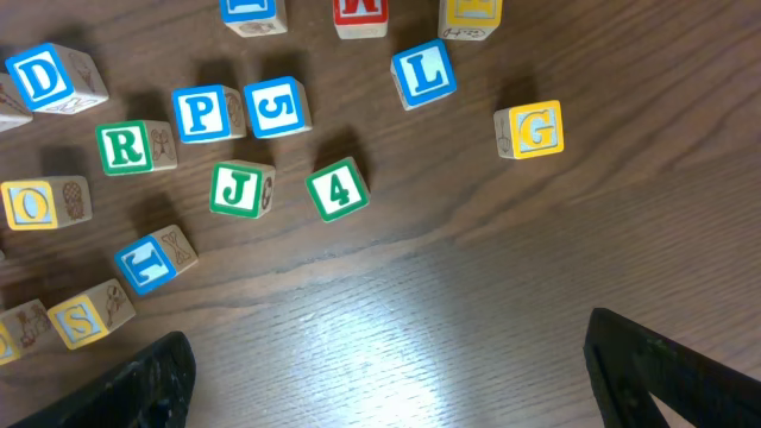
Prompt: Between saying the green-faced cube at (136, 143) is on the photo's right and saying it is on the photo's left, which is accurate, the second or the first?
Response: The second.

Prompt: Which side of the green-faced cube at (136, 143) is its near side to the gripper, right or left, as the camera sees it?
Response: Right.

